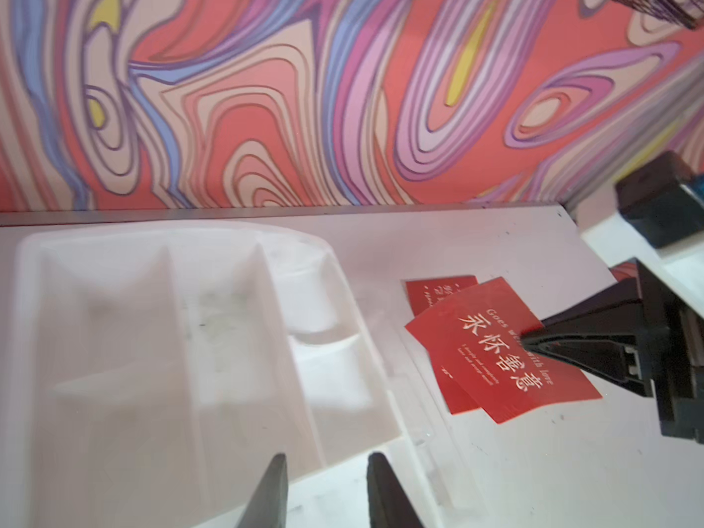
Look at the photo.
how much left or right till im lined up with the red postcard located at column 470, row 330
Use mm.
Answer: right: 123
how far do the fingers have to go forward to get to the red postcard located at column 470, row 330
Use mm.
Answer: 177
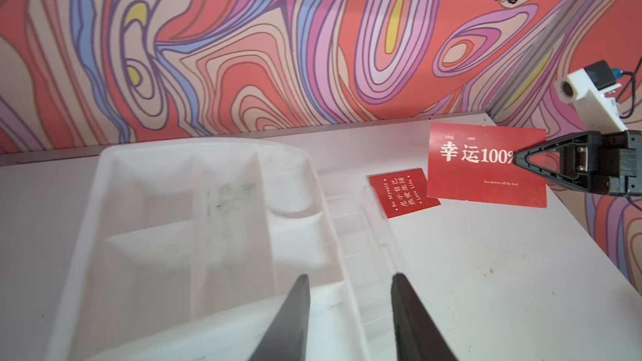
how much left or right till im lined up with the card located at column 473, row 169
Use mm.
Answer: right: 161
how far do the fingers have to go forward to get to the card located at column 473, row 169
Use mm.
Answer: 225
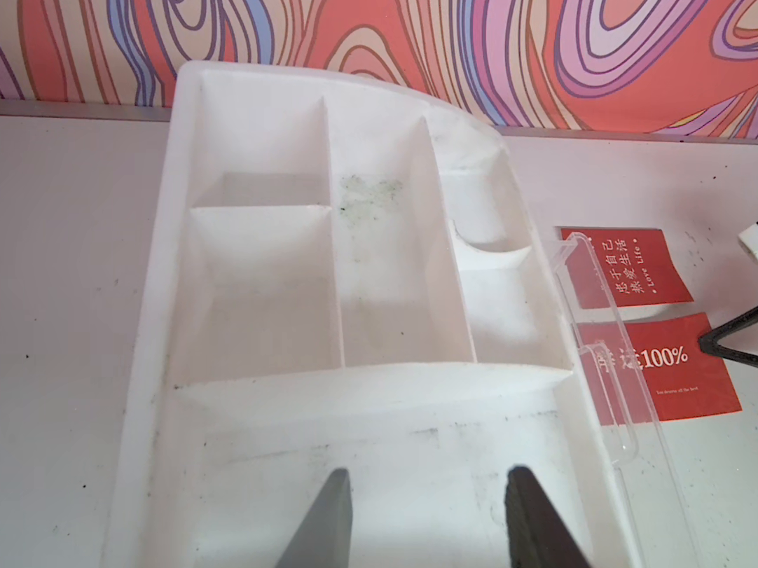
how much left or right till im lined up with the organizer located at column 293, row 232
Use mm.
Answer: left: 56
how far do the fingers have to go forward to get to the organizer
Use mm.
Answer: 110
